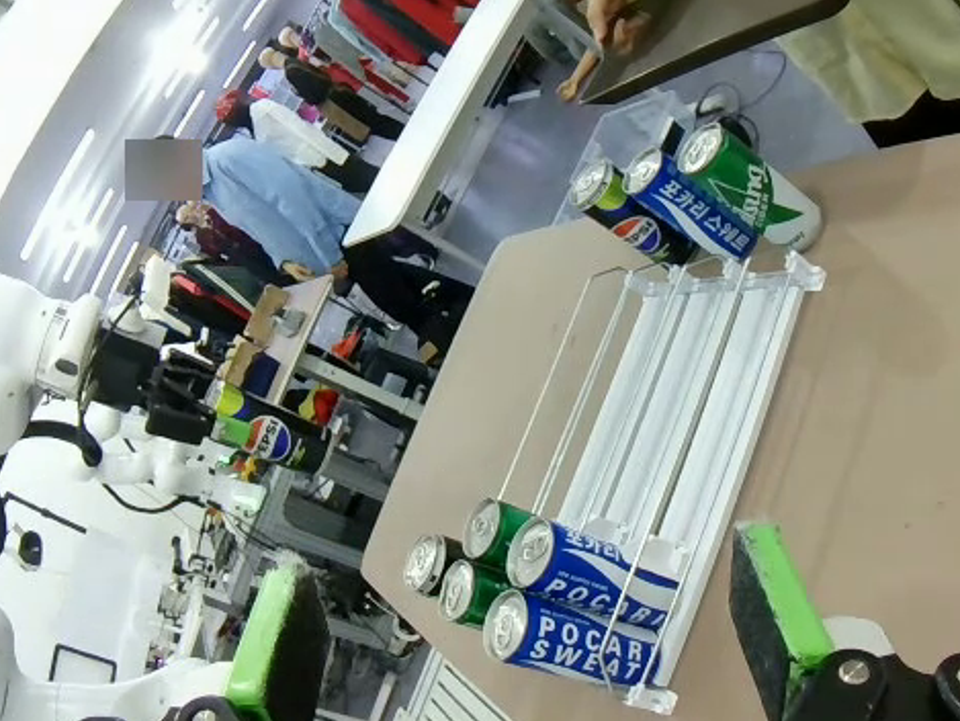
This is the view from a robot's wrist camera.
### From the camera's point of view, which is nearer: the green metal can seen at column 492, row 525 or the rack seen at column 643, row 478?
Looks like the green metal can.

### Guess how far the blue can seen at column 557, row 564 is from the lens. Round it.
The depth is 50 centimeters.

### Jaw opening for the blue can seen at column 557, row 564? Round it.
5 centimeters or so.

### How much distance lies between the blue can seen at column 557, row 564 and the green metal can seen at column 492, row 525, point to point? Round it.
About 9 centimeters, straight-line.

